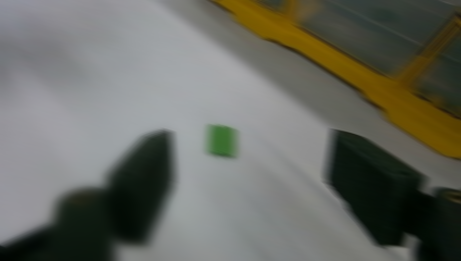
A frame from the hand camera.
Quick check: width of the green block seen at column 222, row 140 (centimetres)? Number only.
1.9
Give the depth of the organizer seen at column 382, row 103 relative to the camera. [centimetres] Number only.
19.7
